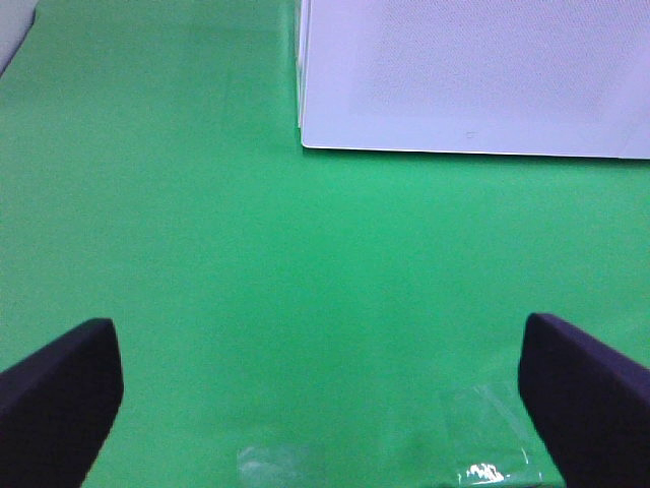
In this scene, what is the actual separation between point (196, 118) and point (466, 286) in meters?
0.36

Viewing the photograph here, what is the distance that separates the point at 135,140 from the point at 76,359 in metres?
0.49

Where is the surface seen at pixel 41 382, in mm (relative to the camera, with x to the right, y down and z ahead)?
(-49, 28, 89)

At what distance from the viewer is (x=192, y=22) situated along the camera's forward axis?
73.3 centimetres

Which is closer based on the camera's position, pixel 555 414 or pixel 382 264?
pixel 555 414

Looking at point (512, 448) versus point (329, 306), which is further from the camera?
point (329, 306)

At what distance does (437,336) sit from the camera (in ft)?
1.37

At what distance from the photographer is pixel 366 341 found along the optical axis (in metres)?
0.41

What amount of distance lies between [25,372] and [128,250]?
0.38 m

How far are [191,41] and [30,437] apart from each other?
27.15 inches

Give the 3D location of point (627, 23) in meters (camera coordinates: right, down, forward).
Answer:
(0.278, -0.181, 0.462)

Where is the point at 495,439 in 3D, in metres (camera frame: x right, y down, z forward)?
(0.124, 0.157, 0.364)

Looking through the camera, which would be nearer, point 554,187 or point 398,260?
point 398,260

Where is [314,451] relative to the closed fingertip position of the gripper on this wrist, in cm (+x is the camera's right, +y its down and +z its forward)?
(-0.6, 12.7, 22.8)

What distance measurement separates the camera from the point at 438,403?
379 millimetres

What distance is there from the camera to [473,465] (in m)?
0.35

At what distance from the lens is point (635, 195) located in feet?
1.80

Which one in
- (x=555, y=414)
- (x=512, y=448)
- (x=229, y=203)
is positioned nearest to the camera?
(x=555, y=414)

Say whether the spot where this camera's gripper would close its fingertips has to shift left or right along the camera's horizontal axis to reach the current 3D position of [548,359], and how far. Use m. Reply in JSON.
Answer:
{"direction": "right", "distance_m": 0.049}

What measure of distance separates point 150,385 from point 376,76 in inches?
13.27

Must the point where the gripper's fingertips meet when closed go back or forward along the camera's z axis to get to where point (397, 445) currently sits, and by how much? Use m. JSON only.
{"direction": "forward", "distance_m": 0.235}

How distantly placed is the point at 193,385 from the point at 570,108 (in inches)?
17.96

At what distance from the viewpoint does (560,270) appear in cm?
47.4

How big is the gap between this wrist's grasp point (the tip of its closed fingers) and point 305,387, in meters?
0.27

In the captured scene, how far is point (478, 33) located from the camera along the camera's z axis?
46.4 cm

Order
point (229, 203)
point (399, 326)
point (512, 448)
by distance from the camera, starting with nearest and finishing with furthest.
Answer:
point (512, 448) < point (399, 326) < point (229, 203)

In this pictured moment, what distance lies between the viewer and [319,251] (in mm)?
467
